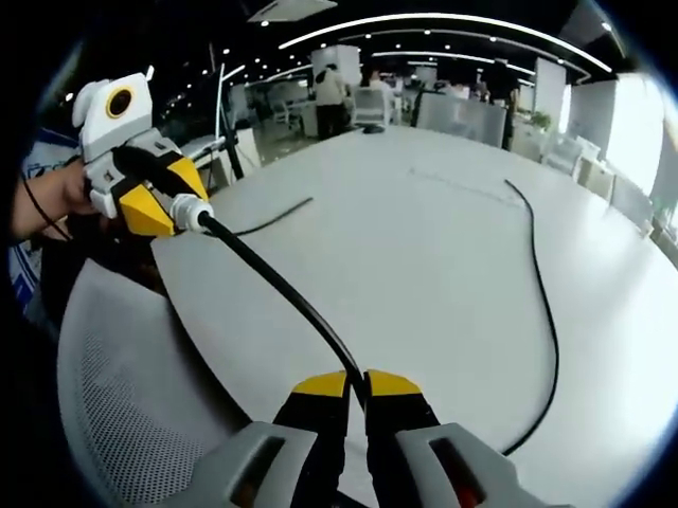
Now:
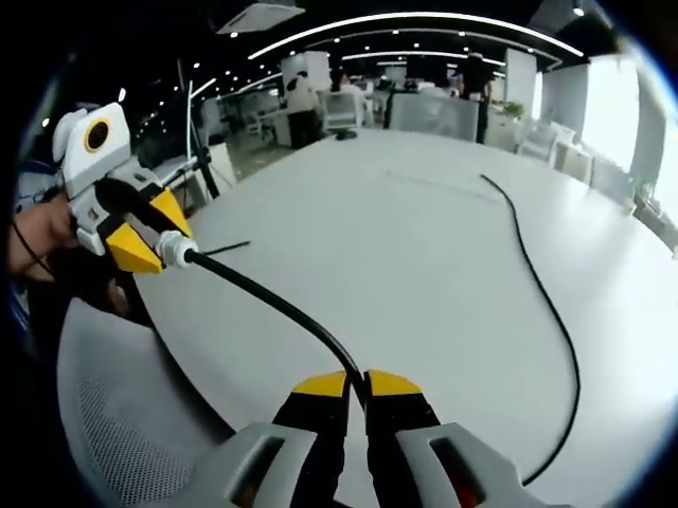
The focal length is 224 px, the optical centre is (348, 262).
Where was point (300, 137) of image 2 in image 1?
[327, 128]
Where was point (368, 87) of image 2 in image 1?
[397, 85]
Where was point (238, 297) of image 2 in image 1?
[253, 275]
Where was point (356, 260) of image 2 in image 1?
[372, 250]
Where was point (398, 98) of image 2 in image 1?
[427, 99]
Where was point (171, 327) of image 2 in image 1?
[182, 299]
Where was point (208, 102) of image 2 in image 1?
[236, 88]
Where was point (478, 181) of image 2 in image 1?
[500, 186]
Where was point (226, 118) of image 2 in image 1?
[253, 104]
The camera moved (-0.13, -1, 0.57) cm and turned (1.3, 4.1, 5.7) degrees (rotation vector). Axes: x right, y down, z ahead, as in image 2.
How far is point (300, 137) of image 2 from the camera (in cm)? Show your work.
In image 1: (327, 128)
Lens distortion: too large to triangulate
Estimated depth: about 308.0 cm
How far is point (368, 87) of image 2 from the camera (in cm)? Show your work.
In image 1: (397, 85)
Lens distortion: too large to triangulate
Estimated depth: about 263.1 cm
